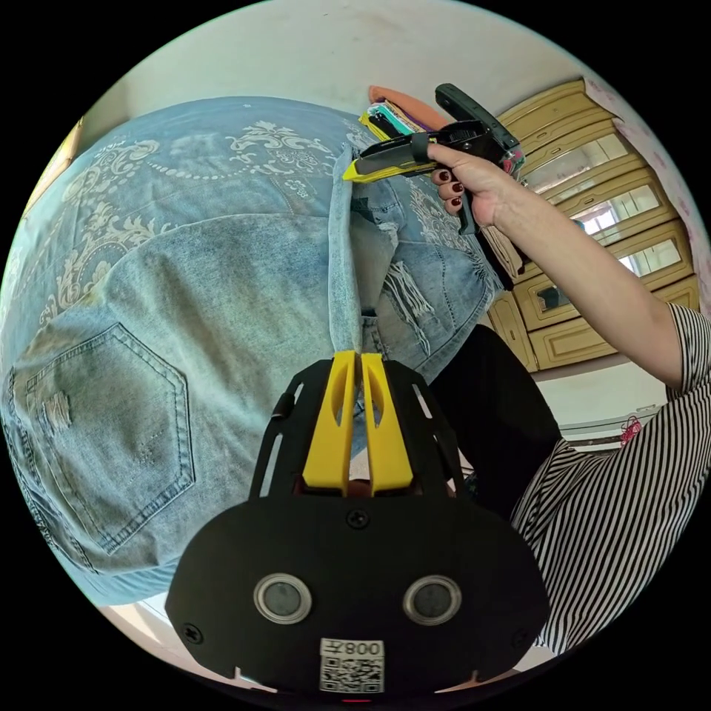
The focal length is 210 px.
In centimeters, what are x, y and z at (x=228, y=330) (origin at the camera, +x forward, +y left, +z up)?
(20.2, 14.3, 3.4)

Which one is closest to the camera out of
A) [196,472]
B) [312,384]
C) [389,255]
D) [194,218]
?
[312,384]

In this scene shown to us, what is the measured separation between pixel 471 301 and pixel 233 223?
1.725 feet

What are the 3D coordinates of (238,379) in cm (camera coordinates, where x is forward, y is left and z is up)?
(20.3, 12.9, -1.9)

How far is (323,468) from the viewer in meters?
0.07

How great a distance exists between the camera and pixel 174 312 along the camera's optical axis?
0.16 m

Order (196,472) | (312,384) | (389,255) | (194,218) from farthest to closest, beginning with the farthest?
(389,255), (194,218), (196,472), (312,384)

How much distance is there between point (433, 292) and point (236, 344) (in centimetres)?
37.7

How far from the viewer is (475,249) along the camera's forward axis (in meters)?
0.65

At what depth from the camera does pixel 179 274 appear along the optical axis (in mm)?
163

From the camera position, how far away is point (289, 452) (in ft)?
0.23

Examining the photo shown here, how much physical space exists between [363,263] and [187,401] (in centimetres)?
31.3

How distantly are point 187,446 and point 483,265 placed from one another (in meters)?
0.94

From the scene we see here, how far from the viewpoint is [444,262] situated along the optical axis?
44.8 cm

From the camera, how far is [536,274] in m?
1.16

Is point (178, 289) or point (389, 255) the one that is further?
point (389, 255)

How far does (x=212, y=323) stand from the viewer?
18.9 centimetres

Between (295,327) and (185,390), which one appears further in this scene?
(295,327)

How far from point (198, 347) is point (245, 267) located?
114 mm

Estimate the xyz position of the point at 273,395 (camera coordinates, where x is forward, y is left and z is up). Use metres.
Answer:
(0.224, 0.096, -0.039)

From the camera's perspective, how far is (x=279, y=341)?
241mm

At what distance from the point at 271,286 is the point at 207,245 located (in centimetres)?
9.8

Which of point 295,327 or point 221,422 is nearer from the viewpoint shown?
point 221,422
